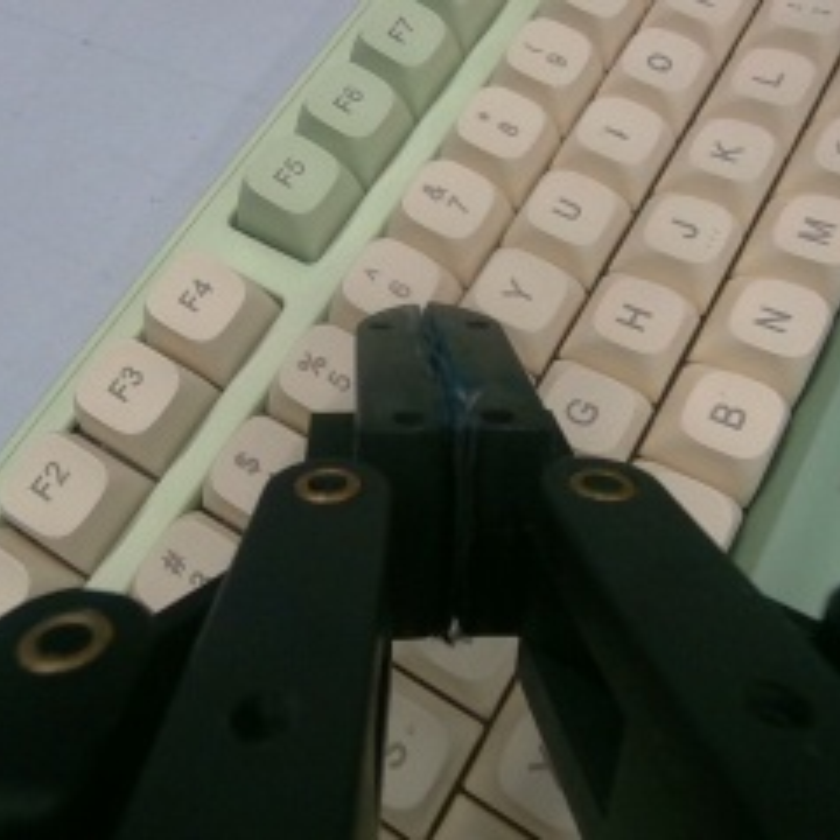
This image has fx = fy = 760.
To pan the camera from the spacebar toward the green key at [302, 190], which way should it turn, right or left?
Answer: Left.
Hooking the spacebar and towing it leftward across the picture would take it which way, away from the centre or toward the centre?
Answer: Toward the centre.
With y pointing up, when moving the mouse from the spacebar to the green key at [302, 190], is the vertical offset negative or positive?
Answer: Positive.
